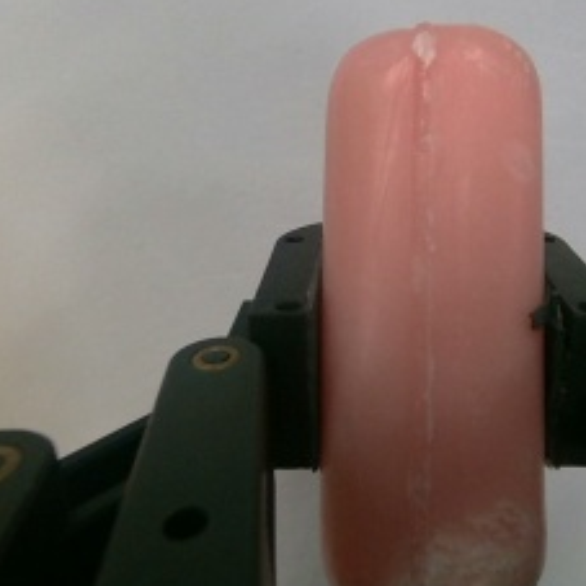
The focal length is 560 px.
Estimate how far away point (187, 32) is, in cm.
16.0
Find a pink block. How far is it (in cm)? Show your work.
Pixel: (434, 122)
Endpoints: (323, 308), (533, 308)
Apparent size = 533 − 323 = 210 px
Real size ≈ 3.0 cm
Distance from the camera = focal length × real size ÷ apparent size = 560 × 3.0 ÷ 210 = 8.0 cm
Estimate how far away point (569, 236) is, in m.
0.163
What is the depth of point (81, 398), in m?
0.143
